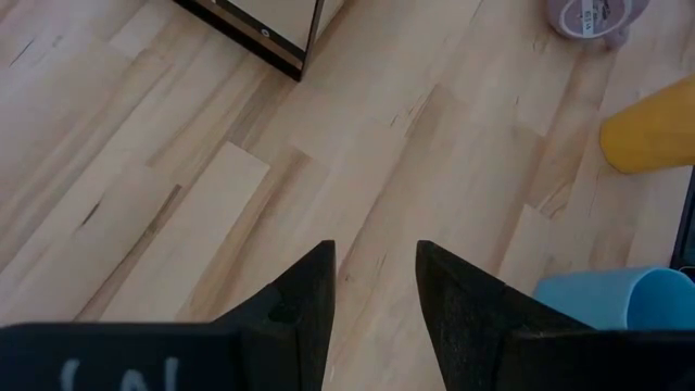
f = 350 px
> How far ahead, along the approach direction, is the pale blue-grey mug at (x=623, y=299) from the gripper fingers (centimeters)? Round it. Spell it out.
Eleven centimetres.
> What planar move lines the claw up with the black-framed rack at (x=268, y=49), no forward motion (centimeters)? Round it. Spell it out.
Eight centimetres to the left, seven centimetres up.
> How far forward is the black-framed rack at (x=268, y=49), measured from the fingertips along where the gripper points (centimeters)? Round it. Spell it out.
Twenty-two centimetres.
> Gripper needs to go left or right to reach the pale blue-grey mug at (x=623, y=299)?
Right.
